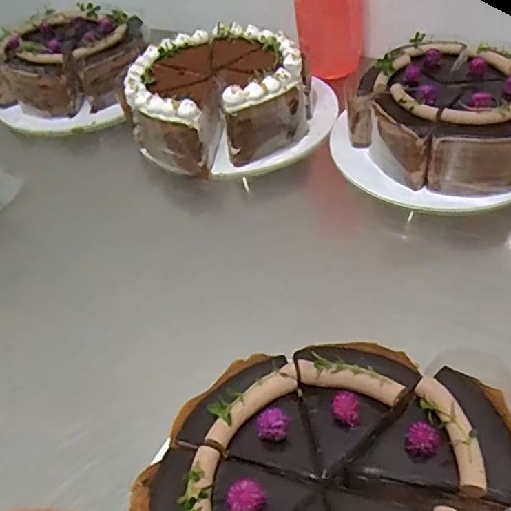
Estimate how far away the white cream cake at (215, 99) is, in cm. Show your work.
Edges: (122, 99), (307, 99)
Real span ≈ 18.7 cm
Apparent span = 307 - 122 = 185 px
Focal length ≈ 550 px
Depth = focal length * real span / apparent span = 550 * 18.7 / 185 = 55.6 cm
